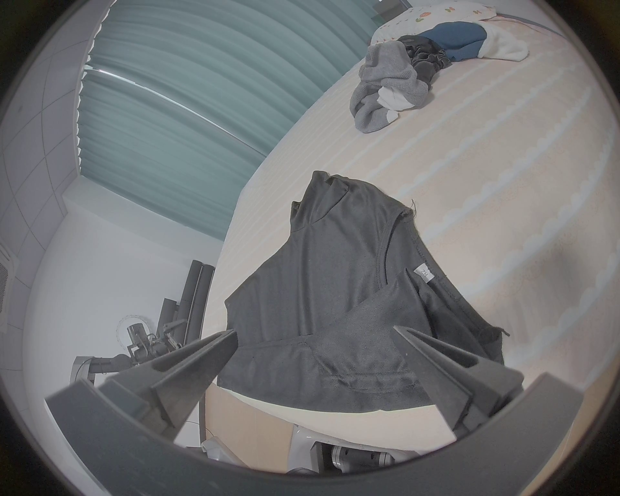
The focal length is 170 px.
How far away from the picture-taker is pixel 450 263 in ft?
0.466

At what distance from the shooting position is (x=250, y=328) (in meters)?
0.385

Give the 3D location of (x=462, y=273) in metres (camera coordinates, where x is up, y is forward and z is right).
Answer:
(-0.025, 0.130, 0.151)

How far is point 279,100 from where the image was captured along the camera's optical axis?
109.5cm

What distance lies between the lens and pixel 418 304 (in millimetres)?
145

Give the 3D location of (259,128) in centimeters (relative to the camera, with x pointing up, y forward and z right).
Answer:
(107.4, 127.2, -45.4)

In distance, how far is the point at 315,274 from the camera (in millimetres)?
285

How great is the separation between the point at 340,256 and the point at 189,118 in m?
1.873

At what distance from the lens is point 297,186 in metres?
0.497

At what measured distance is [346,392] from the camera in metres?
0.155

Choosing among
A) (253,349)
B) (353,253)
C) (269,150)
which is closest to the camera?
(353,253)

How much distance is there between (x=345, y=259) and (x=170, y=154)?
216.7cm

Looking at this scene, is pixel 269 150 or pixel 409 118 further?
pixel 269 150

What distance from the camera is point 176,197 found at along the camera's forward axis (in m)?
1.799

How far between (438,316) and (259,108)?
1.689 meters

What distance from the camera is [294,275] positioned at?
326 mm

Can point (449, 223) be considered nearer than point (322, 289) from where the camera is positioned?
Yes

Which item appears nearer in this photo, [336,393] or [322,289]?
[336,393]

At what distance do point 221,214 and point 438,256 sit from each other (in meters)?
2.469

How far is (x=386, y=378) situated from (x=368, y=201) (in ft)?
0.768

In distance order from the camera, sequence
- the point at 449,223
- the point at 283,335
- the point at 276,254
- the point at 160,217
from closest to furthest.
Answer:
the point at 449,223 < the point at 283,335 < the point at 276,254 < the point at 160,217

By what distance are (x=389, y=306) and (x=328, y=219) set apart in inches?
7.64

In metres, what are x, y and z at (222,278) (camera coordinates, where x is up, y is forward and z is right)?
(-0.153, 0.794, -0.445)
